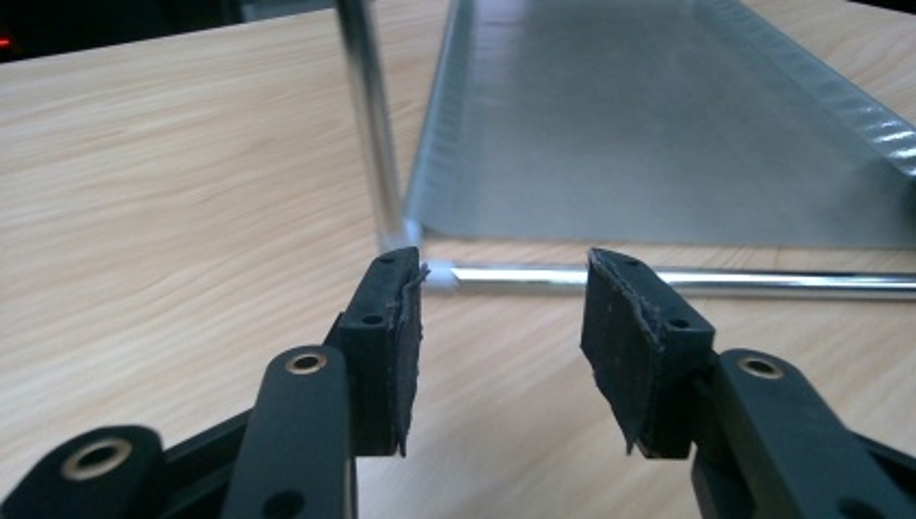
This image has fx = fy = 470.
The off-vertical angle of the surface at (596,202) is 90 deg.
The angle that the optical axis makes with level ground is 43 deg.
